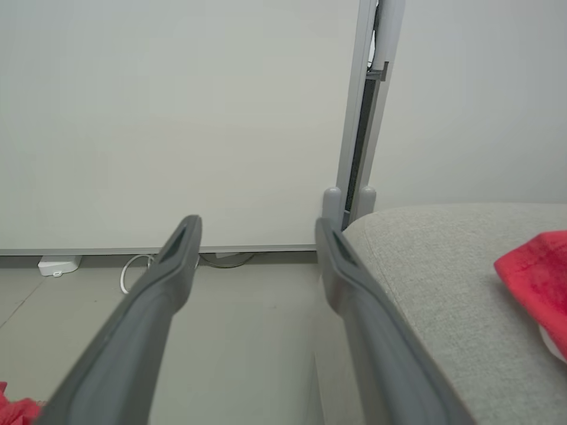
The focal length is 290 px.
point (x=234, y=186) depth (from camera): 649 millimeters.
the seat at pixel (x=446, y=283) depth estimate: 256 millimeters.
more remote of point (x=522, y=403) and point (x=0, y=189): Point (x=0, y=189).
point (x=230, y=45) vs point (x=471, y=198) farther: Point (x=471, y=198).
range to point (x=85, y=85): 511 millimeters.
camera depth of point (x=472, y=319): 222 millimeters.
